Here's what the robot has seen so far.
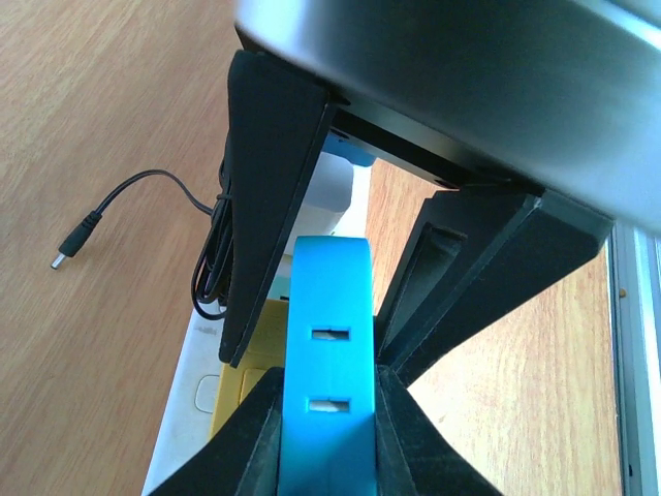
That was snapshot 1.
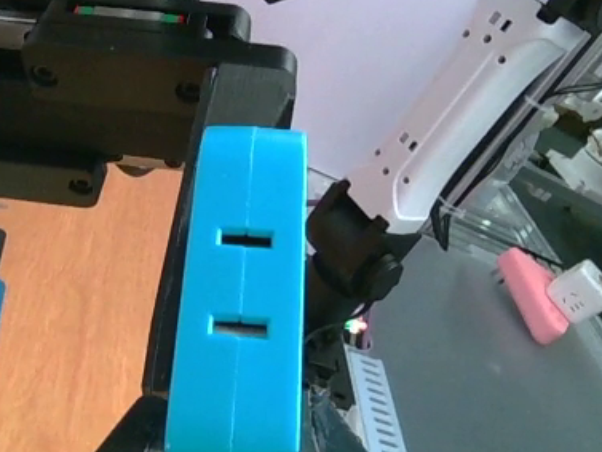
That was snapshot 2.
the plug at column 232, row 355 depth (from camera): 79 mm
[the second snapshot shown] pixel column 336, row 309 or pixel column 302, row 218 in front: pixel column 302, row 218
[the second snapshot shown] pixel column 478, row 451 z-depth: 609 mm
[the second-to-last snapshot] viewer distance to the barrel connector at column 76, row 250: 208 mm
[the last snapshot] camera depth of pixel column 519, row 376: 753 mm
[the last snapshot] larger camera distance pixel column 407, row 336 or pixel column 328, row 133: pixel column 328, row 133
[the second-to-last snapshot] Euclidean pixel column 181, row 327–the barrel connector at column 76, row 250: 68 mm
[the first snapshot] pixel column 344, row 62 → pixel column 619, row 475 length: 289 mm
